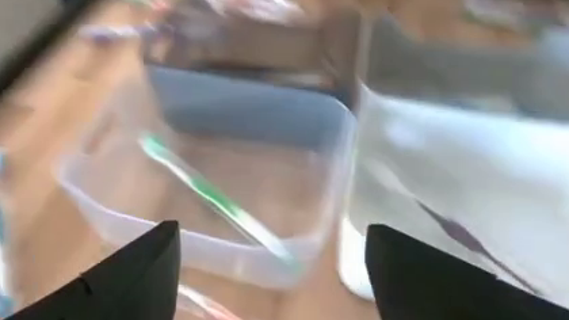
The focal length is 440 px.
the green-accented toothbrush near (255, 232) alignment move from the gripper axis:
right 0.5 centimeters, down 10.5 centimeters
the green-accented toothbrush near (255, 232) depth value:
33.0 centimeters
